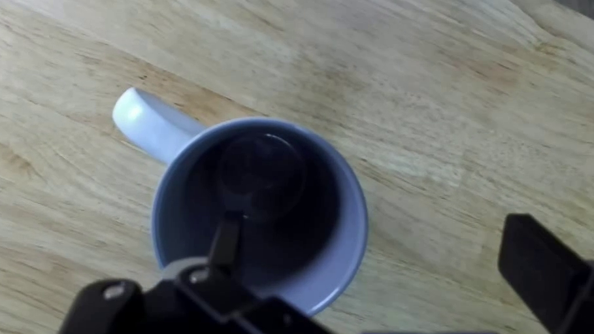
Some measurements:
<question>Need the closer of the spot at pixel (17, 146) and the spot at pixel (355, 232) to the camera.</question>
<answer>The spot at pixel (355, 232).</answer>
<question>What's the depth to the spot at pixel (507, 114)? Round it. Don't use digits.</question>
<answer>Twelve inches.</answer>
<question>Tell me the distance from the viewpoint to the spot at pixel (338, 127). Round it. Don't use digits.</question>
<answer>Twelve inches.</answer>
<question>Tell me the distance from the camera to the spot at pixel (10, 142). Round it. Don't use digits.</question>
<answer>Twelve inches.</answer>
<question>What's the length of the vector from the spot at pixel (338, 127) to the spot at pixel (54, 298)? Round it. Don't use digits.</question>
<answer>Nine inches.</answer>
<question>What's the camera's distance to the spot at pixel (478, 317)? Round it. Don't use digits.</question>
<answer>Thirteen inches.</answer>
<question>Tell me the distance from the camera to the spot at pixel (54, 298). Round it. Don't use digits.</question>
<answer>Twelve inches.</answer>
